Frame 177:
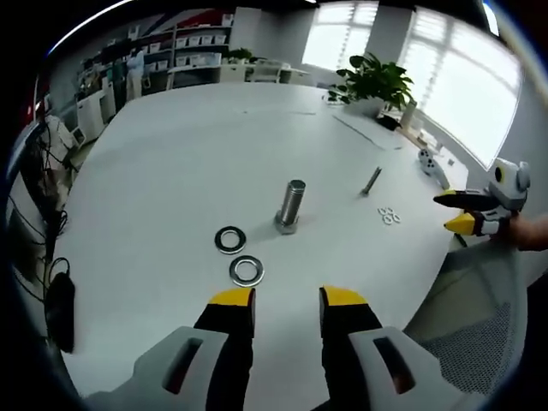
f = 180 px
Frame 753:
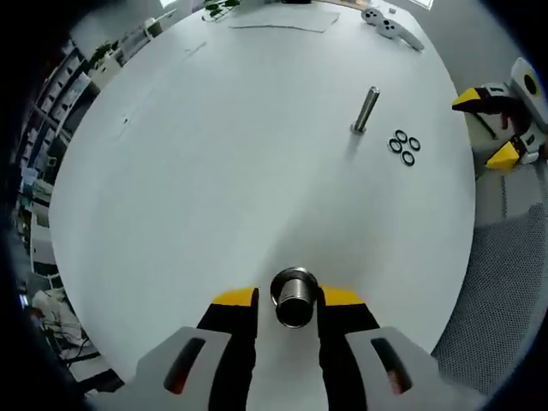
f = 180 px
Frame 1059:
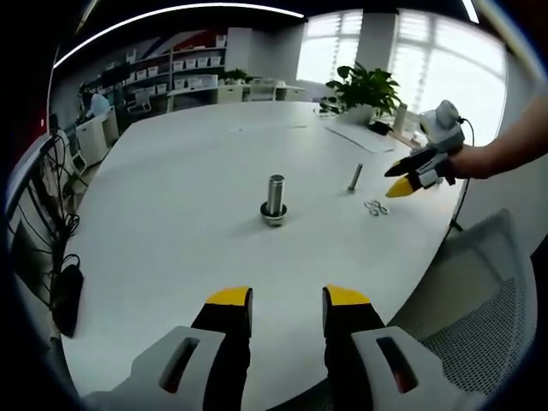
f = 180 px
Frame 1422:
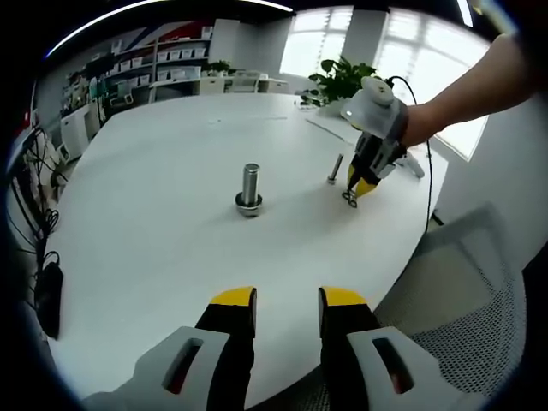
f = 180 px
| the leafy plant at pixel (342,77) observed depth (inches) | 28.6 |
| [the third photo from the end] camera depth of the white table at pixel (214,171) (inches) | 6.9 |
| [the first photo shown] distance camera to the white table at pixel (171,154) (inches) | 11.4 |
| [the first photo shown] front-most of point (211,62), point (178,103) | point (178,103) |
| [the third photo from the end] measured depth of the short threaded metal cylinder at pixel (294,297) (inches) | 3.3 |
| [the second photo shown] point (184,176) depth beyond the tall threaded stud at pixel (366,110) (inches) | 1.5 |
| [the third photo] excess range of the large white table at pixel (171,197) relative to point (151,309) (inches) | 5.3 |
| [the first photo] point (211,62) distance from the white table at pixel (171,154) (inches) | 115.6 |
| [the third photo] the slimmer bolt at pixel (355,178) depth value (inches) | 12.4 |
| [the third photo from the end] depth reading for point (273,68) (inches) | 8.3 |
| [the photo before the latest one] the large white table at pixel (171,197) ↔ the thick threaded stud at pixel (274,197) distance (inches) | 7.3 |
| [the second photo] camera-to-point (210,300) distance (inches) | 5.8 |
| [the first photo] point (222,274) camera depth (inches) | 6.8 |
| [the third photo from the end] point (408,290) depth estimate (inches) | 5.4 |
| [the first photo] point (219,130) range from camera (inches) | 14.7 |
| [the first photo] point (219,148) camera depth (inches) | 12.7 |
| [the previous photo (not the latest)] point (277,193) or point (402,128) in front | point (277,193) |
